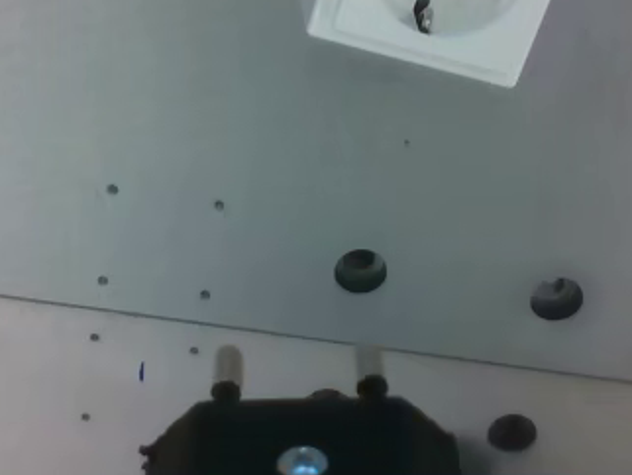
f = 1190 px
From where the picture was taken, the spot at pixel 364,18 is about 12 inches away.
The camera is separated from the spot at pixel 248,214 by 16 inches.
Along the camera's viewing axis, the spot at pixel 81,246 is 16 inches out.
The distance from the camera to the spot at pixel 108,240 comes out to 16 inches.
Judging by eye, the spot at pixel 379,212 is 16 inches from the camera.
